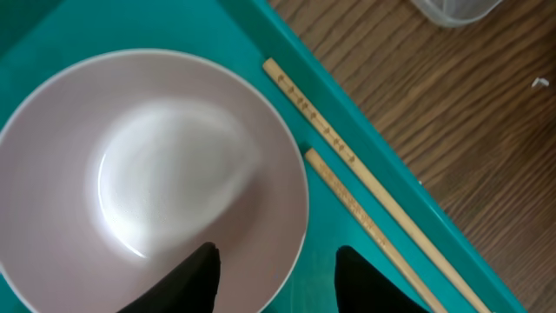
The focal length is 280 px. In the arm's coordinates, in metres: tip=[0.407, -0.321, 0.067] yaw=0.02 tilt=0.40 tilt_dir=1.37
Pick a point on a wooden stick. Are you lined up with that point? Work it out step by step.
Wooden stick: pixel (273, 69)
Where the gripper would land: (269, 226)
Error right in the picture: about 0.003 m
Error up in the picture: about 0.077 m
Picture right, in the arm's axes = (cos(yaw), sin(yaw)) = (cos(0.02), sin(0.02)) = (1.000, 0.020)
Picture up, in the arm's axes = (-sin(yaw), cos(yaw)) = (-0.020, 1.000)
Move = error right * picture right + error up * picture up = 0.003 * (1.000, 0.020) + 0.077 * (-0.020, 1.000) = (0.001, 0.077) m
Target = tip + move = (0.407, -0.321) + (0.001, 0.077) = (0.408, -0.244) m
Length of the move = sqrt(0.001^2 + 0.077^2) = 0.077 m
Lined up (within 0.02 m)? 0.077 >= 0.02, so no
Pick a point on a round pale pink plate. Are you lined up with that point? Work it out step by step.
Round pale pink plate: pixel (68, 274)
Where the gripper would land: (269, 226)
Error right in the picture: about -0.086 m
Error up in the picture: about -0.018 m
Picture right, in the arm's axes = (cos(yaw), sin(yaw)) = (cos(0.02), sin(0.02)) = (1.000, 0.020)
Picture up, in the arm's axes = (-sin(yaw), cos(yaw)) = (-0.020, 1.000)
Move = error right * picture right + error up * picture up = -0.086 * (1.000, 0.020) + (-0.018) * (-0.020, 1.000) = (-0.086, -0.020) m
Target = tip + move = (0.407, -0.321) + (-0.086, -0.020) = (0.321, -0.341) m
Length of the move = sqrt((-0.086)^2 + (-0.020)^2) = 0.088 m
Lined up (within 0.02 m)? 0.088 >= 0.02, so no
